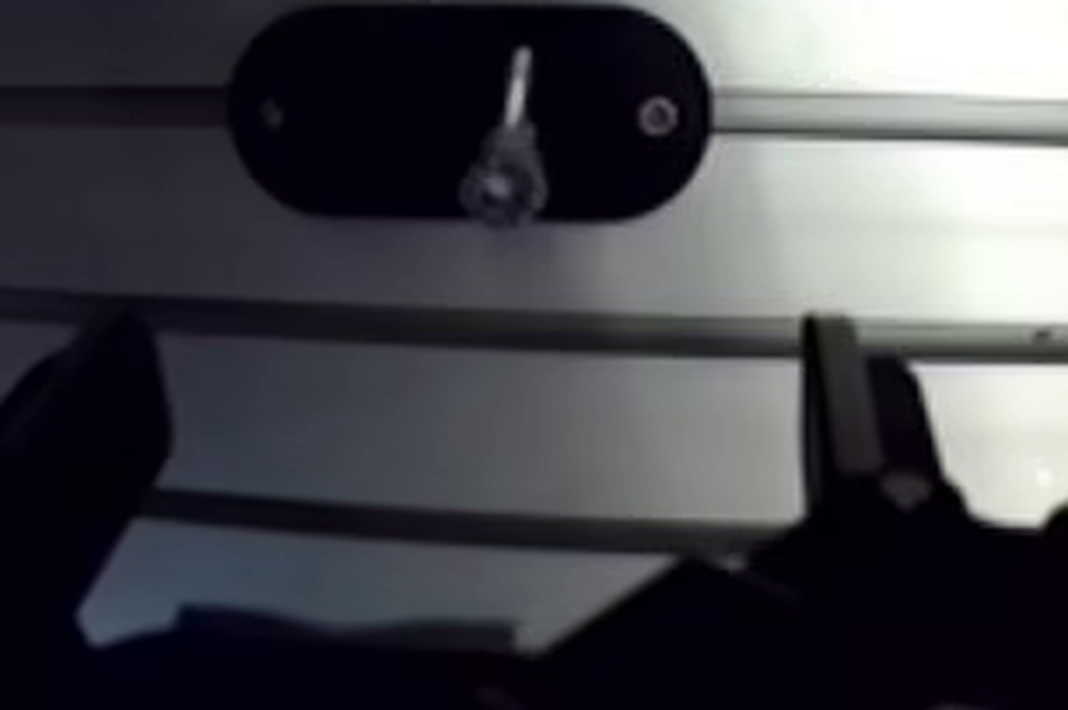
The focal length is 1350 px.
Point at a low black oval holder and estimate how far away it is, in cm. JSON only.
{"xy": [372, 78], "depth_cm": 27.3}
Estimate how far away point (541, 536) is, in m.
0.31
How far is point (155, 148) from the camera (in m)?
0.29
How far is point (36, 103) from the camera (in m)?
0.29
